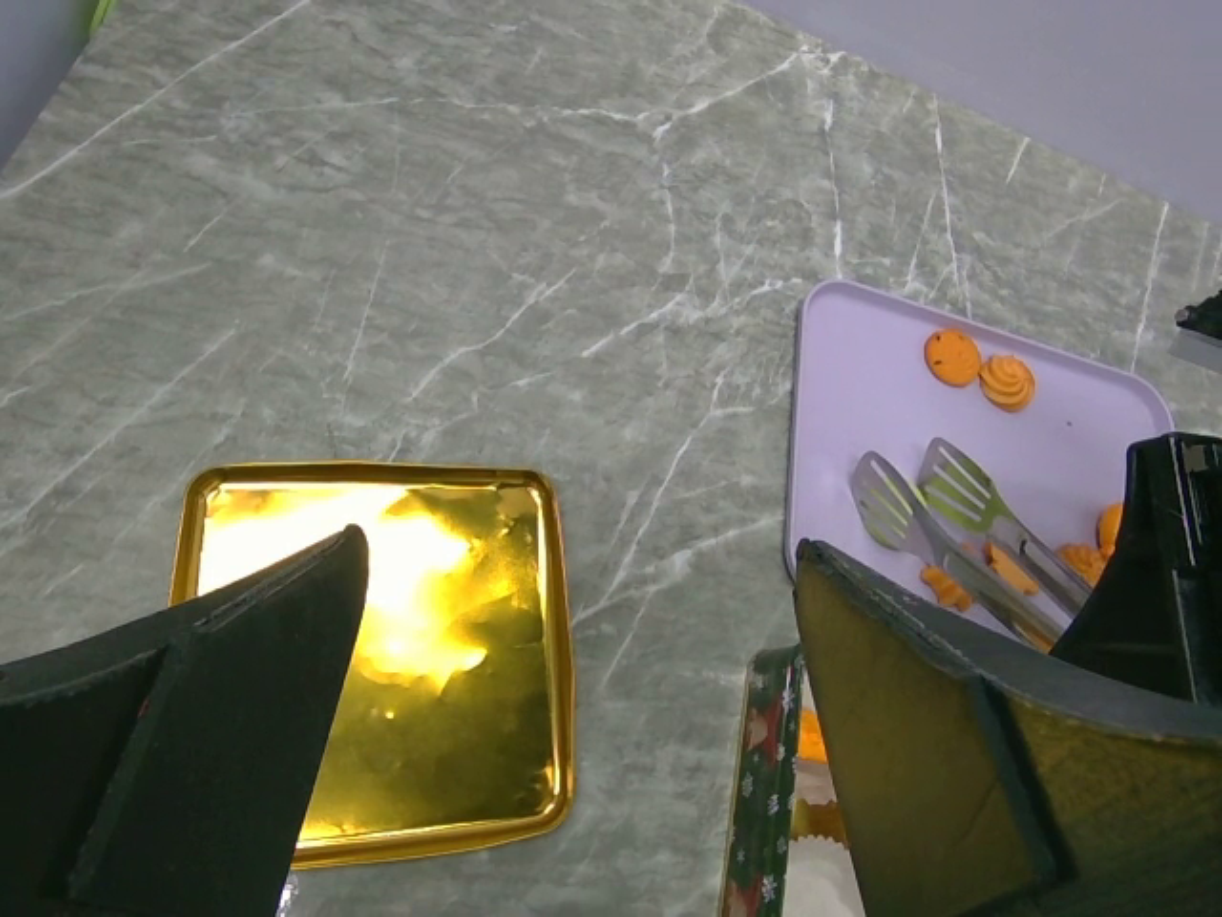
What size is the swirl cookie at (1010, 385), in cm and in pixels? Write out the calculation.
True span ~ 4.0 cm
Opposite edges: (986, 361), (1028, 403)
Span in the image = sqrt((1028 - 986)**2 + (403 - 361)**2) = 59 px
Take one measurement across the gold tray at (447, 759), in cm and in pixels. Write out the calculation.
True span ~ 18.2 cm
Opposite edges: (360, 463), (386, 859)
Span in the image = sqrt((386 - 360)**2 + (859 - 463)**2) = 397 px
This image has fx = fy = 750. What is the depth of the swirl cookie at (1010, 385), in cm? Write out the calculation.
Depth = focal length * true span / span in the image = 750 * 4.0 / 59 = 50.8 cm
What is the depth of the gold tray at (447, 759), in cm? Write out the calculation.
Depth = focal length * true span / span in the image = 750 * 18.2 / 397 = 34.4 cm
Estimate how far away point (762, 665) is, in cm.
39.3
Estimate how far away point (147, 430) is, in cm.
35.5
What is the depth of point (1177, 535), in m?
0.263
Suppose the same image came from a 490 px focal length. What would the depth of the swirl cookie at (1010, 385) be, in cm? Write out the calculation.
Depth = focal length * true span / span in the image = 490 * 4.0 / 59 = 33.2 cm
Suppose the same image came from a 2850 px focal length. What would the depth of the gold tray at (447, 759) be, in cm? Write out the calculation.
Depth = focal length * true span / span in the image = 2850 * 18.2 / 397 = 130.7 cm
